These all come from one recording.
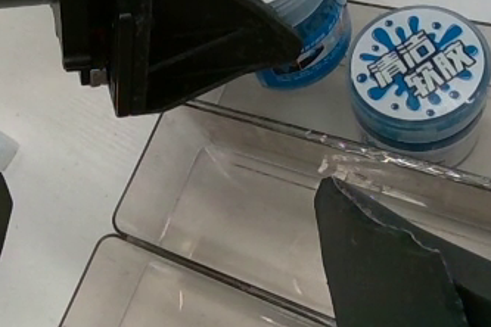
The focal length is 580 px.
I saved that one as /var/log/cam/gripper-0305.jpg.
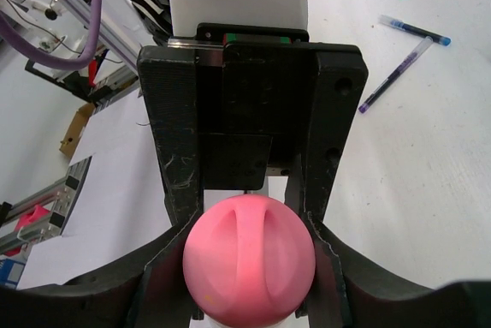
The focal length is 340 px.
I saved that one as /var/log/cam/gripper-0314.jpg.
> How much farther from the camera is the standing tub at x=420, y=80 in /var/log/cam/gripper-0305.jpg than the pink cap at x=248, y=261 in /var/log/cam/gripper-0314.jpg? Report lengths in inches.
6.5 inches
